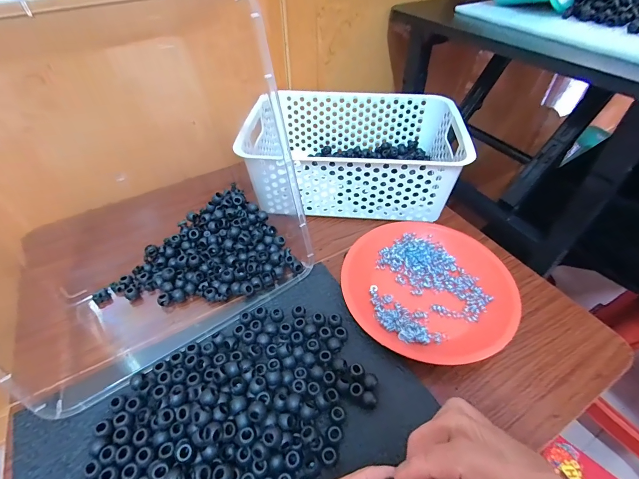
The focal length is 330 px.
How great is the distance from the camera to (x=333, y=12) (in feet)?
1.711

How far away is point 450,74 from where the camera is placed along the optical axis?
2.487ft

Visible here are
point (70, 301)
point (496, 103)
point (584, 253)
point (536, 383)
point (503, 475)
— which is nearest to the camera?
point (503, 475)

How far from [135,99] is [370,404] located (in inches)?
19.68

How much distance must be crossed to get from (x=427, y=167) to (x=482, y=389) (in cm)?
25.4

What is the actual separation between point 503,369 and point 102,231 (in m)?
0.584

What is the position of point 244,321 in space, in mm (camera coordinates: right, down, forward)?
(-83, 90, 359)

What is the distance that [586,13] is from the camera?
0.424 metres

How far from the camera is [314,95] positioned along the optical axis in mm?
547

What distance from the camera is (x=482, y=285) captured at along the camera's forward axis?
395 millimetres

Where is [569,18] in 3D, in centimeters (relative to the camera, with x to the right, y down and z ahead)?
(34.6, -30.6, 45.1)

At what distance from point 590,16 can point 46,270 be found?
0.801 metres

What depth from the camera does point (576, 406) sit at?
314 mm

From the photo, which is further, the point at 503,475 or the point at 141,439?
the point at 141,439

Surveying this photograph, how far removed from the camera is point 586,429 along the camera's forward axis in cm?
76.9

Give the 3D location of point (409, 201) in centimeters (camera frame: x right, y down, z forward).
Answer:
(12.5, -5.3, 45.2)

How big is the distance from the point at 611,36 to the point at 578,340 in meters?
0.377

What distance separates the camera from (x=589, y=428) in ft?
2.505

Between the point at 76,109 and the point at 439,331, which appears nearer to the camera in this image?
the point at 439,331

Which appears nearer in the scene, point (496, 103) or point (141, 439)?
point (141, 439)

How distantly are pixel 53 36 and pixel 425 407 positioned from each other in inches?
22.51

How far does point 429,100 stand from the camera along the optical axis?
0.531 meters

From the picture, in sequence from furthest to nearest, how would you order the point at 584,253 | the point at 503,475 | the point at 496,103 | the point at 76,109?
the point at 496,103
the point at 584,253
the point at 76,109
the point at 503,475
